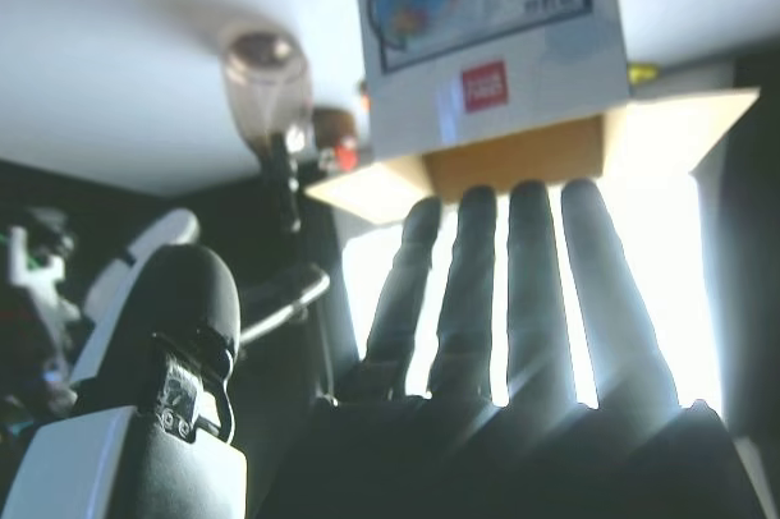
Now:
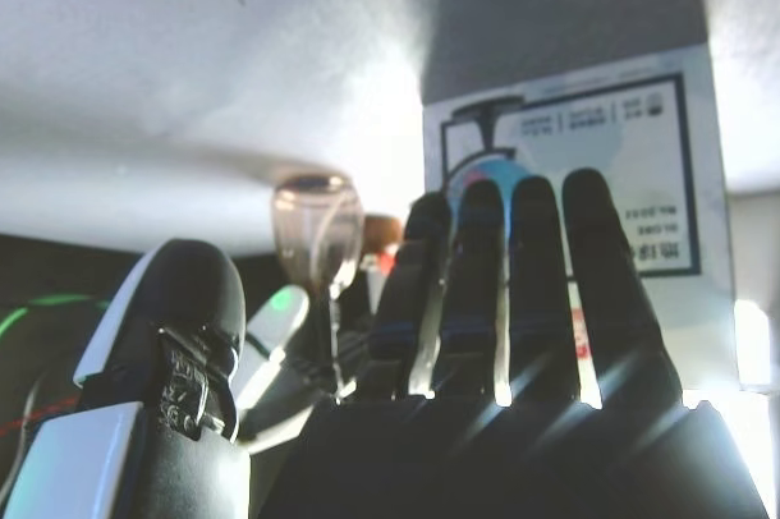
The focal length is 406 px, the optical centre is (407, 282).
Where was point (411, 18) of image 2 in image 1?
out of view
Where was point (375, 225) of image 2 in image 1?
[328, 118]
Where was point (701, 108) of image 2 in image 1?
out of view
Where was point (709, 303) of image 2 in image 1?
[599, 35]
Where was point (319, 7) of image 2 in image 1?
out of view
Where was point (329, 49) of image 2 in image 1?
out of view
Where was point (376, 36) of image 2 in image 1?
out of view
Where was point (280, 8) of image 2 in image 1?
out of view
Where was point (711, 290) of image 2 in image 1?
[602, 24]
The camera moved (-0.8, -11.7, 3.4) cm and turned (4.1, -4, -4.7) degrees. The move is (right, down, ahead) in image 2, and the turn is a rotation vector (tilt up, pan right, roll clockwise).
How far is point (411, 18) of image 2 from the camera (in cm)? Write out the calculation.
In image 1: out of view, so can't triangulate
Estimated depth ≈ 16.6 cm
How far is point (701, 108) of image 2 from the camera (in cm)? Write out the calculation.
In image 1: out of view, so can't triangulate
Estimated depth ≈ 18.2 cm
